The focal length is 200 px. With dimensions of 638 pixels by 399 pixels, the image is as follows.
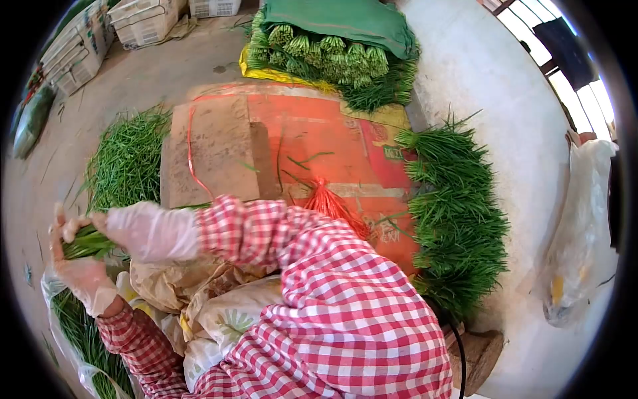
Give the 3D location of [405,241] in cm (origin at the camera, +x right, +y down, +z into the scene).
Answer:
(48.6, 20.6, 97.9)

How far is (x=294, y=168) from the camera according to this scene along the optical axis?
2.873ft

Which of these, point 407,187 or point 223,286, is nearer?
point 223,286

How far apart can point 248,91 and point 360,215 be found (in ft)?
2.749

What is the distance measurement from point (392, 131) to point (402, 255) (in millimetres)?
725

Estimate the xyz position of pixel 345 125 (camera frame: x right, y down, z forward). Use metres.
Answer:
(0.167, -0.395, 1.003)

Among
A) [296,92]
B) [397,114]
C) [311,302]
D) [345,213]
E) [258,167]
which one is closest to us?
[311,302]

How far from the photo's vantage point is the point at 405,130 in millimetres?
1046

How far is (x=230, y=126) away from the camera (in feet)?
1.817

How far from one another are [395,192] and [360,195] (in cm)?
23.2

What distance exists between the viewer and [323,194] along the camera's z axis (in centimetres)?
83.6

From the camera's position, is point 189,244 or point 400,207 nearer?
point 189,244

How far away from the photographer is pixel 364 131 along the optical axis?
104.2 centimetres

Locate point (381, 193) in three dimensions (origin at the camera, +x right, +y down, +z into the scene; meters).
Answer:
(0.344, -0.042, 0.992)

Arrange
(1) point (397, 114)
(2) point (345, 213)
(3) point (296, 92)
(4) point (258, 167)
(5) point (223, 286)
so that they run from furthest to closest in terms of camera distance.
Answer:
(1) point (397, 114) → (3) point (296, 92) → (2) point (345, 213) → (4) point (258, 167) → (5) point (223, 286)

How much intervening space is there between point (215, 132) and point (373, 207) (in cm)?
76.0

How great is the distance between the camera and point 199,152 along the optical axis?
516mm

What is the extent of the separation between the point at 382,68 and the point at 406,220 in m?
0.862

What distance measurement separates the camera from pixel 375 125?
1.079 m

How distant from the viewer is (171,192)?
0.469m

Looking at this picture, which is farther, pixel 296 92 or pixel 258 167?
pixel 296 92

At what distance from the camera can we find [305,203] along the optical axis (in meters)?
0.851

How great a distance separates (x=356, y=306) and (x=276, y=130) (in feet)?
2.903
